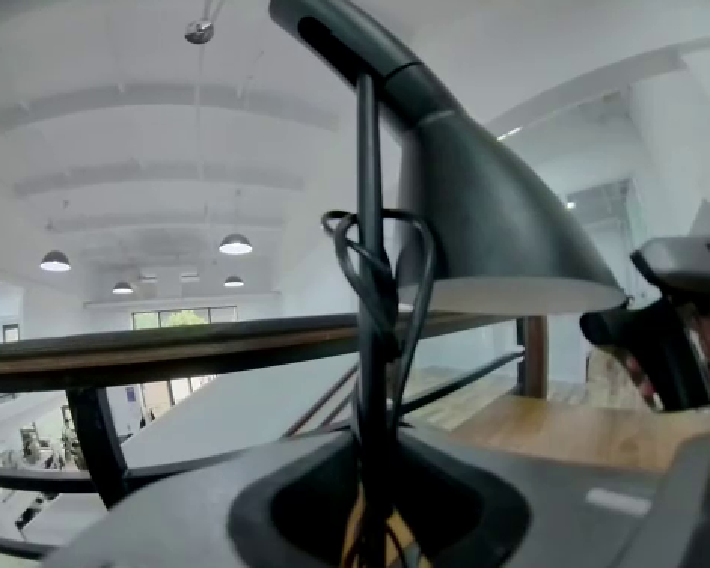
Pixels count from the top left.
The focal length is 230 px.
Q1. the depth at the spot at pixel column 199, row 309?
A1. Somewhere near 6.01 metres.

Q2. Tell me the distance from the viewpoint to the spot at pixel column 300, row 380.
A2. Somewhere near 1.99 metres.

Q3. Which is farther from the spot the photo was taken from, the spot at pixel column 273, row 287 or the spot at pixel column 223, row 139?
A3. The spot at pixel column 273, row 287, I'd say.

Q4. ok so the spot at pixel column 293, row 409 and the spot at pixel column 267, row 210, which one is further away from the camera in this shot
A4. the spot at pixel column 267, row 210

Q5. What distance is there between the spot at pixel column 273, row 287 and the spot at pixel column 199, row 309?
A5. Around 2.33 metres, point to point.

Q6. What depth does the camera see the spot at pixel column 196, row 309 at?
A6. About 5.96 metres.

